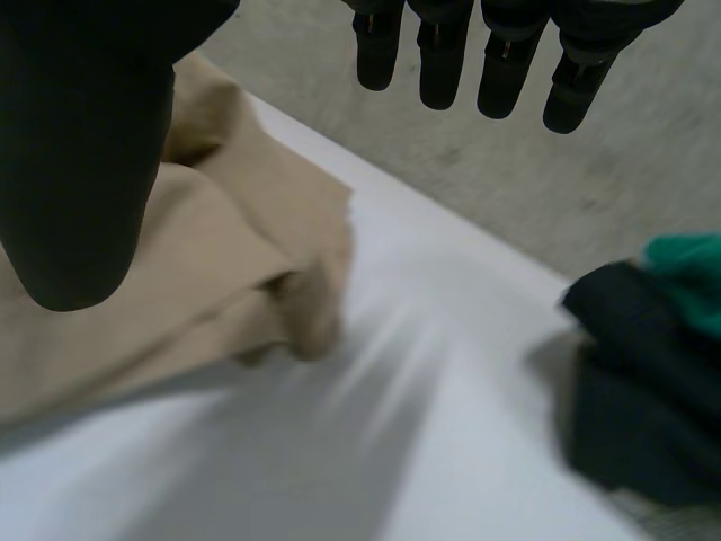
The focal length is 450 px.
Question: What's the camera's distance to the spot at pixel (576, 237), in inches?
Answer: 24.7 inches, roughly.

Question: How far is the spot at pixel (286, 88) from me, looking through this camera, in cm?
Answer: Roughly 73.1 centimetres.

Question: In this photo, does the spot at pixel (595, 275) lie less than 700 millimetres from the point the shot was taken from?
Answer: yes

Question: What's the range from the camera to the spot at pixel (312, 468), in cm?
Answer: About 19.5 centimetres from the camera.

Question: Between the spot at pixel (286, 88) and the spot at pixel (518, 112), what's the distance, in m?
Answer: Estimated: 0.369 metres.

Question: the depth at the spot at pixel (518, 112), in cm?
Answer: 60.9 centimetres or so.

